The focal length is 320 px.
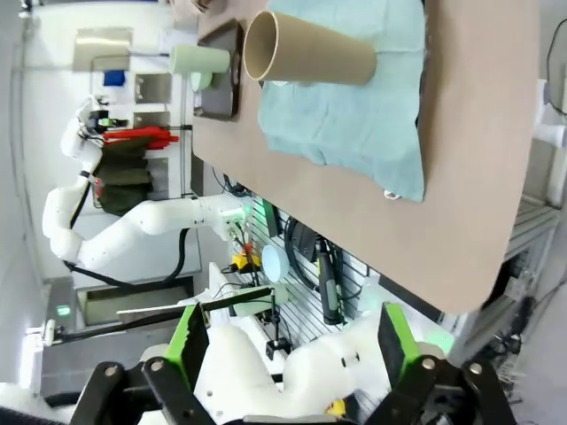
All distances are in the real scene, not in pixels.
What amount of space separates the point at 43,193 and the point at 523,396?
5083mm

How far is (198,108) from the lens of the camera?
1.075 meters

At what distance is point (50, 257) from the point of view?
378.0 cm

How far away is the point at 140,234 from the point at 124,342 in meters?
3.204

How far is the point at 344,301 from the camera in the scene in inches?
29.55

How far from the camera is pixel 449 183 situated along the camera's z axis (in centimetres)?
33.2

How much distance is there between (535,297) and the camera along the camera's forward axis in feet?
2.859

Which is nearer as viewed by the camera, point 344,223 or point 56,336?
point 344,223

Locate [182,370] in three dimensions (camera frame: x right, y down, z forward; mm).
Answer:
(-35, 50, 95)

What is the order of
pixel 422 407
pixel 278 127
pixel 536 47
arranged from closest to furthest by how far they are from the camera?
pixel 422 407
pixel 536 47
pixel 278 127

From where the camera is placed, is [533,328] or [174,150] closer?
[533,328]

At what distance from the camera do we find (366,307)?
676 millimetres

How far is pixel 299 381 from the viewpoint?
17.45 inches

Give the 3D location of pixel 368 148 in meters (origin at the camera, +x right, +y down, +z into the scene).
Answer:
(0.105, -0.093, 0.400)

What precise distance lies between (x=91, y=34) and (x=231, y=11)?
3623 mm

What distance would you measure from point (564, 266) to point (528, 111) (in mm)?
935

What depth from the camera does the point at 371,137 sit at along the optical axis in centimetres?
39.8

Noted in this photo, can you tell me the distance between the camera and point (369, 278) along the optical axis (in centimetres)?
65.9

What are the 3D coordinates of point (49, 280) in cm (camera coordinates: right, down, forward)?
(-360.6, 91.1, 386.2)

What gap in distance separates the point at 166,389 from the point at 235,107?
804mm

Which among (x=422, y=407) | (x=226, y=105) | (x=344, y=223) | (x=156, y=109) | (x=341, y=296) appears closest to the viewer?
(x=422, y=407)

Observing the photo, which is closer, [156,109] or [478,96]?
[478,96]

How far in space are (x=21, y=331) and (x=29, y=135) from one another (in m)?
2.441
